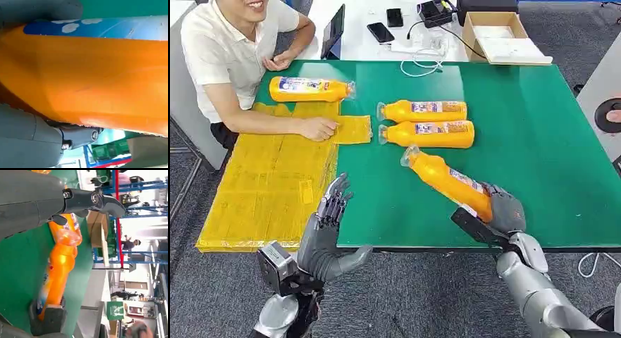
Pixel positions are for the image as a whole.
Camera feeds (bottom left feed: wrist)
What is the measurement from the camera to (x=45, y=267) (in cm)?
53.4

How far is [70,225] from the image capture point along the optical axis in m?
0.58

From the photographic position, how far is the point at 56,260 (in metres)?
0.46

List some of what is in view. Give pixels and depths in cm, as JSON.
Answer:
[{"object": "held bottle", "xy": [58, 271], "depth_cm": 46.0}]

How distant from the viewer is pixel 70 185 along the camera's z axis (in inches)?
28.26

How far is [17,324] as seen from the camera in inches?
16.13

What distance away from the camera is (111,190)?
201.1 cm
